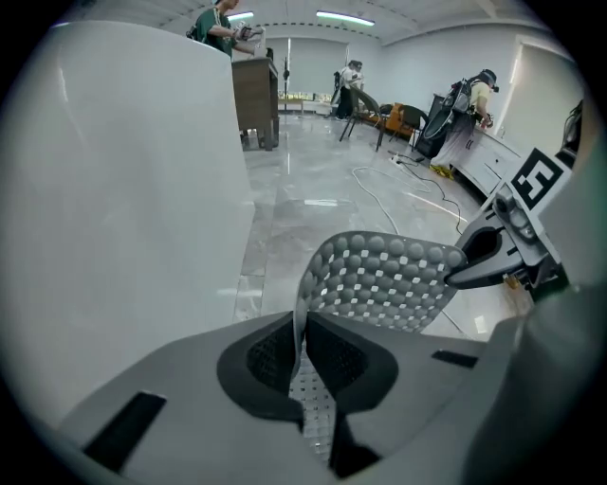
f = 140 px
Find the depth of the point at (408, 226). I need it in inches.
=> Maybe 24.3 in.
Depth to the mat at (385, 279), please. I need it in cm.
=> The depth is 16.8 cm.
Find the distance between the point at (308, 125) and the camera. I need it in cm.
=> Maybe 198.2 cm.
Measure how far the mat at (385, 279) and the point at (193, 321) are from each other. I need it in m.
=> Roughly 0.316 m in a straight line.
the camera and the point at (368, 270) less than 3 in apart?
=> nope
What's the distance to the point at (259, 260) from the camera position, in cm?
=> 47.6 cm.
